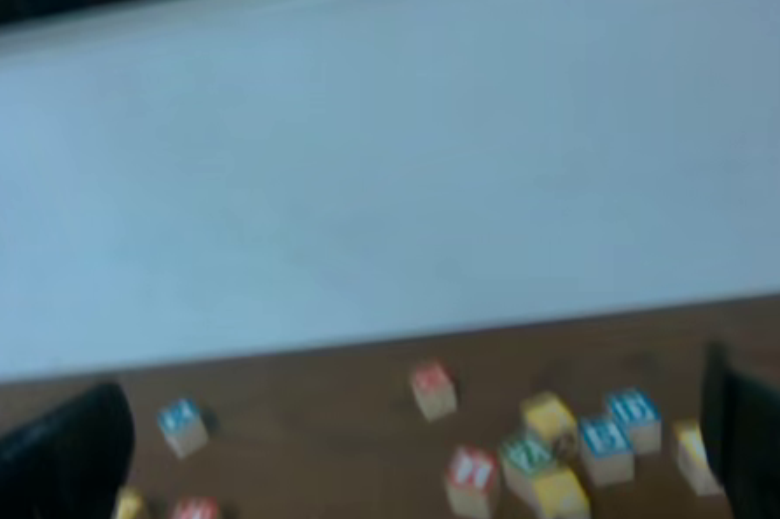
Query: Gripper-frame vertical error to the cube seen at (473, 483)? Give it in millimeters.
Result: 269 mm down
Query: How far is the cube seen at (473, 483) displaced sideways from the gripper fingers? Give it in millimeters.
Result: 43 mm to the right
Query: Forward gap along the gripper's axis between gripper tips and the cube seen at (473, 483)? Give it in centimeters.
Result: 22.0 cm
